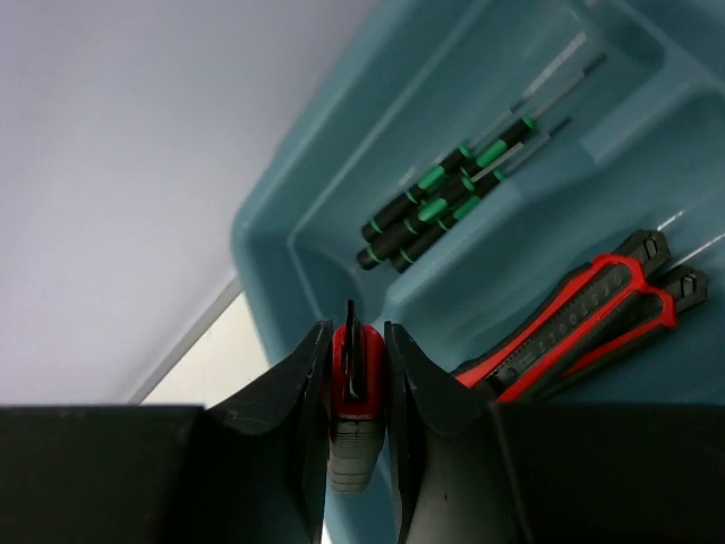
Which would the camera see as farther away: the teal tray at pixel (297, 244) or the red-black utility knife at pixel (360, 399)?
The teal tray.
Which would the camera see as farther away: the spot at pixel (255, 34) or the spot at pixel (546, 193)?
The spot at pixel (255, 34).
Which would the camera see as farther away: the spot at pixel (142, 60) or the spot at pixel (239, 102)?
The spot at pixel (239, 102).
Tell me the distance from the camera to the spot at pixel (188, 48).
27.7 cm.
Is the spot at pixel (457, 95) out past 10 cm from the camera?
Yes.
